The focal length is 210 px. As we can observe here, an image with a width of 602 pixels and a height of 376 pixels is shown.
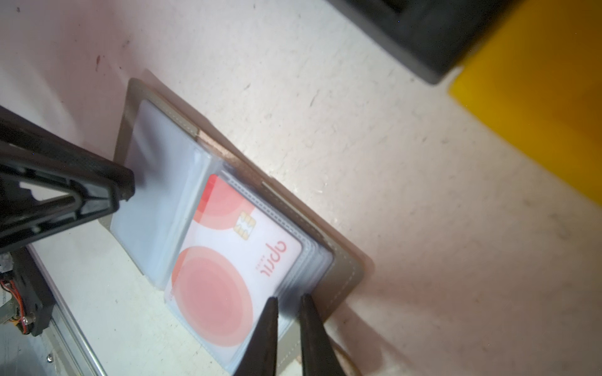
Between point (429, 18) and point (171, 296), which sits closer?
point (429, 18)

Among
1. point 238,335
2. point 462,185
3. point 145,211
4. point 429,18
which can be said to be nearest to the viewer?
point 429,18

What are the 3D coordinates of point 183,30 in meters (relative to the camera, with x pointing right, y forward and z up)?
(-0.054, 0.107, 0.075)

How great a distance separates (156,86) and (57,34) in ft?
0.396

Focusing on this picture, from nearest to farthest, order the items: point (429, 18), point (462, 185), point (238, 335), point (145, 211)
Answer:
point (429, 18)
point (462, 185)
point (238, 335)
point (145, 211)

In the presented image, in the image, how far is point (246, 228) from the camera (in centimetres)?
9.8

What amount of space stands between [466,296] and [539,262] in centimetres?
2.3

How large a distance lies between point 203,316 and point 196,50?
13.2 centimetres

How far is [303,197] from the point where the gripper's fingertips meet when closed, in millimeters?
47

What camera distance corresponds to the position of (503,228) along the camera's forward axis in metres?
0.068

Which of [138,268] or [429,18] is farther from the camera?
[138,268]

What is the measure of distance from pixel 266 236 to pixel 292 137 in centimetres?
4.3

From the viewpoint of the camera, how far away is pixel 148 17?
4.61 inches

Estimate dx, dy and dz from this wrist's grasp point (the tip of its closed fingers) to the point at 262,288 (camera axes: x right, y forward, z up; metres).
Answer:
(-0.011, 0.004, 0.007)

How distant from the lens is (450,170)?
0.072 meters

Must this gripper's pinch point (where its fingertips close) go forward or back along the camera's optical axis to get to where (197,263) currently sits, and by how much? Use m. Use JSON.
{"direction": "forward", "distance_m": 0.020}

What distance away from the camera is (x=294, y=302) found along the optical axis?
95mm

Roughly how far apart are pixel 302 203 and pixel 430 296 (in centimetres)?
5.9

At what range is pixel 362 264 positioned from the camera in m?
0.088

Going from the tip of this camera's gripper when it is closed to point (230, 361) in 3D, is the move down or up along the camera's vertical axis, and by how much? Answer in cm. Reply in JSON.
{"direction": "down", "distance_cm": 3.7}

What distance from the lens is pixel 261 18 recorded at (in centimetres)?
9.0

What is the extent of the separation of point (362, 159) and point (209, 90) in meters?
0.081

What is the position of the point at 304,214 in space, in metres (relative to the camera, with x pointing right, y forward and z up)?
(0.007, 0.095, -0.011)

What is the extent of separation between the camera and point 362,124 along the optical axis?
0.080 metres

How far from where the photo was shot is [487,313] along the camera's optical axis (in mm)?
73

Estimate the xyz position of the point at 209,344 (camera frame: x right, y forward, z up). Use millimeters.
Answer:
(-45, 119, -83)

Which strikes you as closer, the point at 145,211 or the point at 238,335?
the point at 238,335
